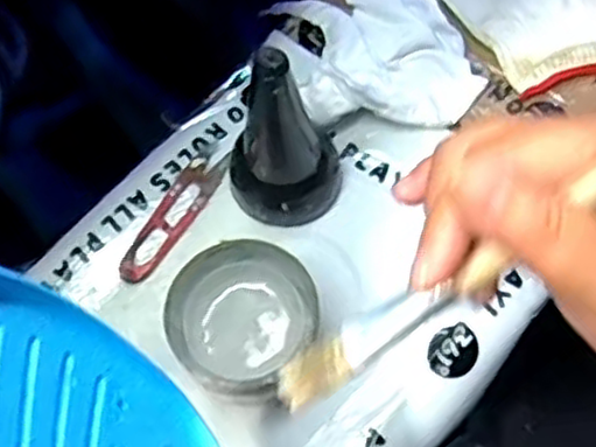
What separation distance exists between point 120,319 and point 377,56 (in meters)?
0.241

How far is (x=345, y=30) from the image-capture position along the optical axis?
55.4cm

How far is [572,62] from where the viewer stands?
54.2 cm

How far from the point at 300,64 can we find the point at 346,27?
4.0 centimetres

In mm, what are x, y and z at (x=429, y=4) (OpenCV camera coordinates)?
(88, -147, 544)

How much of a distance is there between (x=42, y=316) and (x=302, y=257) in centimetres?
26.6

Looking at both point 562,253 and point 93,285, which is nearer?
point 562,253

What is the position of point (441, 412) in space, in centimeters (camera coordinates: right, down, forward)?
(8.2, 10.8, 46.4)

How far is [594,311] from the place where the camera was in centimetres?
22.3

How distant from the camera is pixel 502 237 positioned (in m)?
0.218

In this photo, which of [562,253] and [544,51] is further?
[544,51]

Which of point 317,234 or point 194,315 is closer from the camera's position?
point 194,315

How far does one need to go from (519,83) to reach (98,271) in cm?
30.0

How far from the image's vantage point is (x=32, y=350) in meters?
0.256

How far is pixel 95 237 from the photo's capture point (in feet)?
1.685

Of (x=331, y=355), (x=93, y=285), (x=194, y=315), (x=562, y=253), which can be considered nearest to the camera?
(x=562, y=253)

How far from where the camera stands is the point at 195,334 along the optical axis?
1.505ft

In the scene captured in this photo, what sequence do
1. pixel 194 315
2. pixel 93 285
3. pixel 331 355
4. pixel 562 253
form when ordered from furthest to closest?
pixel 93 285
pixel 194 315
pixel 331 355
pixel 562 253

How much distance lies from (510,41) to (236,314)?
0.261 meters

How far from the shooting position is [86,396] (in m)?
0.270

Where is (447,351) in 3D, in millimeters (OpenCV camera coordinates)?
(87, 75, 475)

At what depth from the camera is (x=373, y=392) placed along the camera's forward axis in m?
0.478

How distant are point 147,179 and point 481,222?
34.4cm
